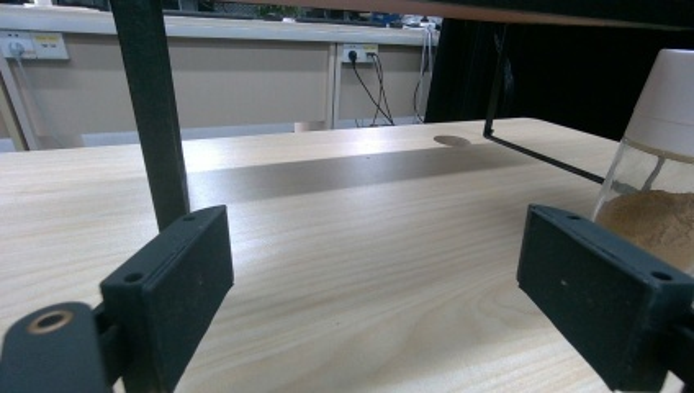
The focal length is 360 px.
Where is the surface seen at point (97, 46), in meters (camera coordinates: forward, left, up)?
(1.077, 0.759, 0.459)

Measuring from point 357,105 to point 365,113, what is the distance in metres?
0.06

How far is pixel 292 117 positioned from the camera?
1441 millimetres

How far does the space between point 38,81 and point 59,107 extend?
0.09m

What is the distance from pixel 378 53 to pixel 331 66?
21.5cm

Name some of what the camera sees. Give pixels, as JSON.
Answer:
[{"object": "spice jar", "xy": [655, 172]}]

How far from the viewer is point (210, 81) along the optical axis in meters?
1.25

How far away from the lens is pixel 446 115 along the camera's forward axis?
1.48 meters

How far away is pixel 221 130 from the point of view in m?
1.35

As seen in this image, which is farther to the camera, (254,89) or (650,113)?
(254,89)

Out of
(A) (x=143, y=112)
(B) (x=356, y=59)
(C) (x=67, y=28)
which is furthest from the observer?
(B) (x=356, y=59)

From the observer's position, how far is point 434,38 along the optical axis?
1514 mm

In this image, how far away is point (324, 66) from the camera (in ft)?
4.58

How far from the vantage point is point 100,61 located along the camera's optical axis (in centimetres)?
110.1

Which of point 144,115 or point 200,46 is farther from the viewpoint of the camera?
point 200,46

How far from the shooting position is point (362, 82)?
1506 millimetres

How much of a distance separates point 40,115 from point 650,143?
4.800 feet

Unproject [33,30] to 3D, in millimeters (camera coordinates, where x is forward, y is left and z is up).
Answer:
(995, 878, 469)
